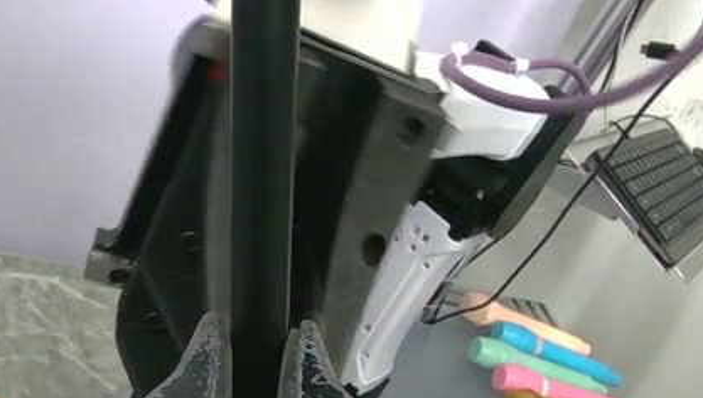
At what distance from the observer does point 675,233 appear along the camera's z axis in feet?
2.69

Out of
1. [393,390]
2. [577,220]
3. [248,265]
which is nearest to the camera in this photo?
[248,265]

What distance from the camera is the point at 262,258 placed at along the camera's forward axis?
11.3cm

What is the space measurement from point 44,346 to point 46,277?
0.349 feet

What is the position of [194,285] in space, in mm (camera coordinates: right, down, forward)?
(-45, 25, 203)

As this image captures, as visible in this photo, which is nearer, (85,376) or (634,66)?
(85,376)

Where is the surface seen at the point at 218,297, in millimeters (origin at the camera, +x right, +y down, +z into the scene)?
(-36, 27, 195)

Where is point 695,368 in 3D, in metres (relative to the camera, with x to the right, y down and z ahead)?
(0.769, 0.382, 1.660)

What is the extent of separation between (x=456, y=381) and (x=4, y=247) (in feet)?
2.00

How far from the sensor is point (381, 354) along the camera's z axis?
0.65 m

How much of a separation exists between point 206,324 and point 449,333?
0.97 m

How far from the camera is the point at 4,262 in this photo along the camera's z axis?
803 millimetres

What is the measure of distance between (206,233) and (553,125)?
14.40 inches

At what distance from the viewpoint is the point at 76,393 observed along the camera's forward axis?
2.309 feet

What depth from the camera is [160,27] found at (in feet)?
2.48

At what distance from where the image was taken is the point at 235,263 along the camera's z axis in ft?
0.38

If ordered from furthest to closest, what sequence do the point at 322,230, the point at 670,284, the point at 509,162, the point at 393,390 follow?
the point at 670,284, the point at 393,390, the point at 509,162, the point at 322,230

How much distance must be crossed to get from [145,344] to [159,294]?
18 millimetres

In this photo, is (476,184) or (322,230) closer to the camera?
(322,230)

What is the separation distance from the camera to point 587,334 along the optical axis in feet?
4.81

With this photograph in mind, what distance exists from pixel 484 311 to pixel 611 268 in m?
0.39

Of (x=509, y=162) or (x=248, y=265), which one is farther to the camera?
(x=509, y=162)

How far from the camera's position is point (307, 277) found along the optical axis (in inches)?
7.37
